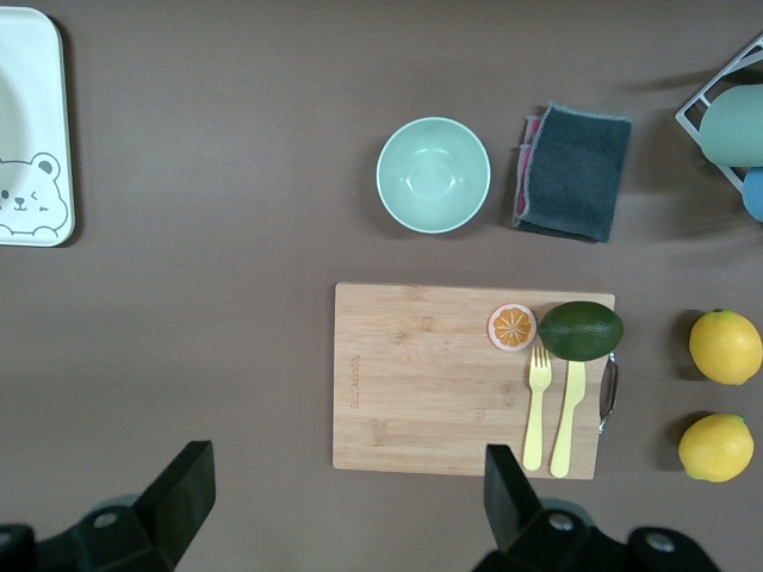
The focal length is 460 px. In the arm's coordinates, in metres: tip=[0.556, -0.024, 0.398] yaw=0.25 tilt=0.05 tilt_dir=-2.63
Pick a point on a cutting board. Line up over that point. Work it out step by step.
Cutting board: pixel (427, 392)
Spot straight below the gripper: (386, 296)
Gap right in the picture ≈ 0.048 m
Gap up in the picture ≈ -0.120 m
Picture right, in the arm's axes = (cos(yaw), sin(yaw)) = (cos(0.25), sin(0.25)) = (0.969, 0.247)
Picture up, in the arm's axes = (-sin(yaw), cos(yaw)) = (-0.247, 0.969)
Move = gap right × picture right + gap up × picture up = 0.048 × (0.969, 0.247) + (-0.120) × (-0.247, 0.969) = (0.076, -0.104) m
Target = tip + move = (0.556, -0.024) + (0.076, -0.104) = (0.632, -0.128) m
Length of the move = √(0.076² + (-0.104)²) = 0.129 m
Lined up to begin with (within 0.02 m)? 0.129 ≥ 0.02, so no
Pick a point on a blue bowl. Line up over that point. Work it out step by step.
Blue bowl: pixel (433, 167)
Spot straight below the gripper: (386, 296)
Gap right in the picture ≈ 0.055 m
Gap up in the picture ≈ 0.147 m
Picture right, in the arm's axes = (cos(yaw), sin(yaw)) = (cos(0.25), sin(0.25)) = (0.969, 0.247)
Picture up, in the arm's axes = (-sin(yaw), cos(yaw)) = (-0.247, 0.969)
Move = gap right × picture right + gap up × picture up = 0.055 × (0.969, 0.247) + 0.147 × (-0.247, 0.969) = (0.017, 0.156) m
Target = tip + move = (0.556, -0.024) + (0.017, 0.156) = (0.573, 0.132) m
Length of the move = √(0.017² + 0.156²) = 0.157 m
Lined up to begin with (within 0.02 m)? 0.157 ≥ 0.02, so no
